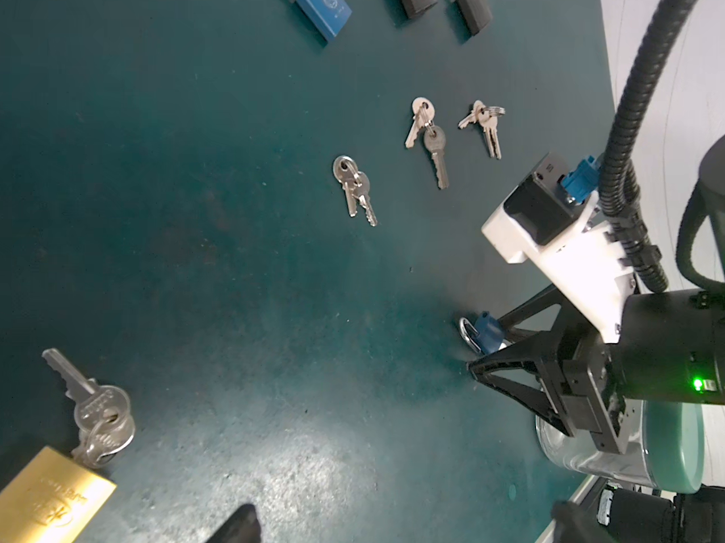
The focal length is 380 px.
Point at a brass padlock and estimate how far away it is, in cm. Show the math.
Location: (43, 506)
Edges: (12, 481), (78, 534)
Apparent size = √((78 − 12)² + (534 − 481)²) = 85 px
Physical size ≈ 2.5 cm
Depth = focal length × physical size ÷ apparent size = 380 × 2.5 ÷ 85 = 11.2 cm
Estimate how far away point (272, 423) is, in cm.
17.9
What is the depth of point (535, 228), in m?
0.188
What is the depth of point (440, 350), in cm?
26.5
